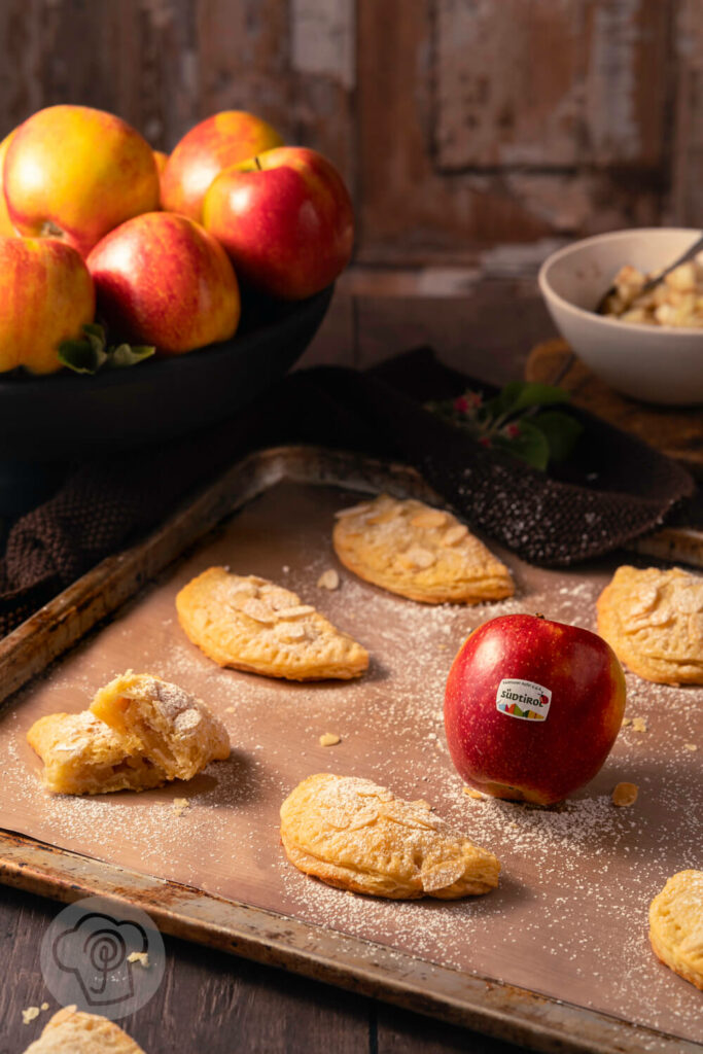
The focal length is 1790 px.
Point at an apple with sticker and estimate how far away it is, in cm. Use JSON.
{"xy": [531, 707], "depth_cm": 76.9}
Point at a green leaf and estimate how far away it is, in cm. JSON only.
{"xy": [534, 394], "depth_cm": 106.3}
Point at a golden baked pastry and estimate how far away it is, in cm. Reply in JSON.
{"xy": [380, 842], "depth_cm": 73.7}
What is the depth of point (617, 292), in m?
1.149
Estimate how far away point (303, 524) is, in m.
1.005
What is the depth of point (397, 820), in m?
0.749
